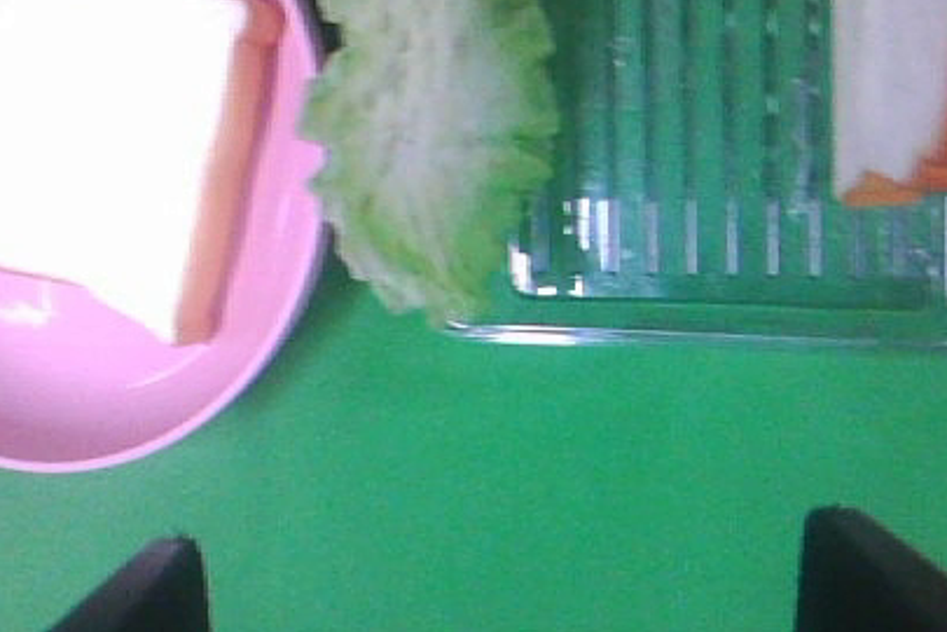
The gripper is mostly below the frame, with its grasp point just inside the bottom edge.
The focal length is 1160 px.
My fingers need to get to the bread at (68,106). Left or right, up or down, forward or back, by how much each? 0.121 meters to the left, 0.001 meters up, 0.257 meters forward
How far does the hand have to reach forward to get level with the plate at (5,368)? 0.263 meters
Measure the sideways offset of the plate at (5,368) from the jaws. 0.155 meters to the left
